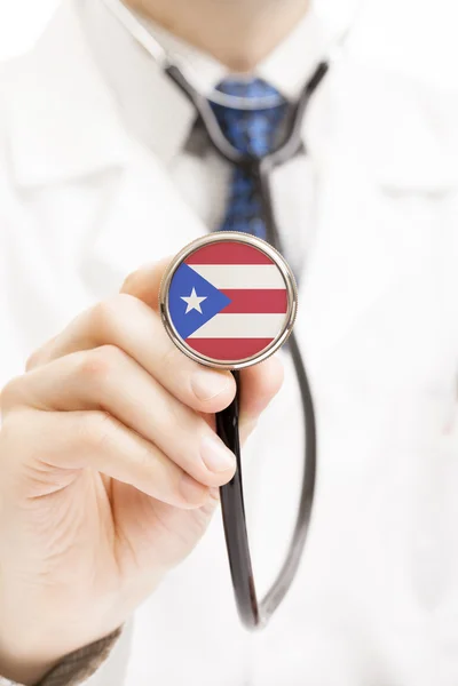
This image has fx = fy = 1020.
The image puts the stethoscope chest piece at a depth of 382mm.
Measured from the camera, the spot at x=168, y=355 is 394mm away.
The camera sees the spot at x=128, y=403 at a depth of 401mm.
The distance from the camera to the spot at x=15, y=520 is 446mm.
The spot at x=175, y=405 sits 400mm from the camera.
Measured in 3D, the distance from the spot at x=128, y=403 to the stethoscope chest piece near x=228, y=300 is 59mm.
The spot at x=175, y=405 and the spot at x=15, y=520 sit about 101mm from each other.
